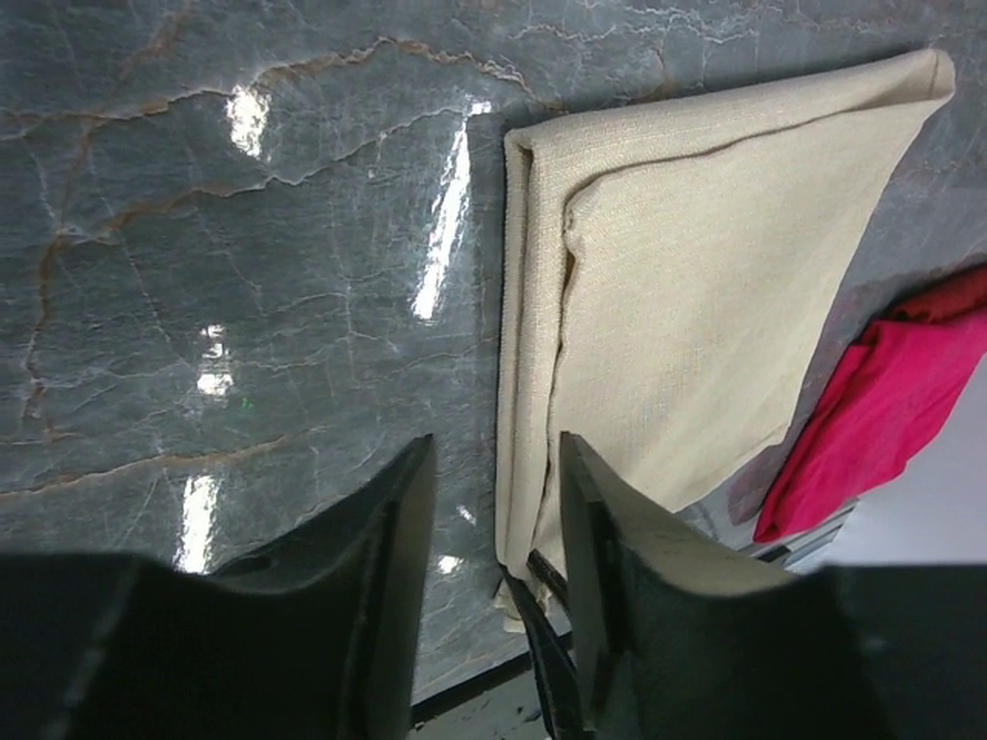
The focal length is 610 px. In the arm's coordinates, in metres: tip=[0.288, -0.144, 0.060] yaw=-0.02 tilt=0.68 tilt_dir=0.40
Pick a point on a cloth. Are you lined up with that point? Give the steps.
Cloth: at (892, 392)
Where the gripper would land, going straight down: (392, 351)
Offset right in the image ≈ 0.397 m
Offset up in the image ≈ -0.180 m
Image right, in the arm's axes = (cos(yaw), sin(yaw)) = (cos(-0.02), sin(-0.02)) = (1.000, -0.020)
Image up, in the arm's axes = (-sin(yaw), cos(yaw)) = (0.020, 1.000)
Move = offset right × image right + offset up × image up = 0.397 × (1.000, -0.020) + (-0.180) × (0.020, 1.000) = (0.393, -0.188) m
Goal = tip + move = (0.288, -0.144) + (0.393, -0.188) = (0.681, -0.332) m
Distance to move = √(0.393² + (-0.188)²) = 0.436 m
Lined up (within 0.02 m)? 0.436 ≥ 0.02, so no
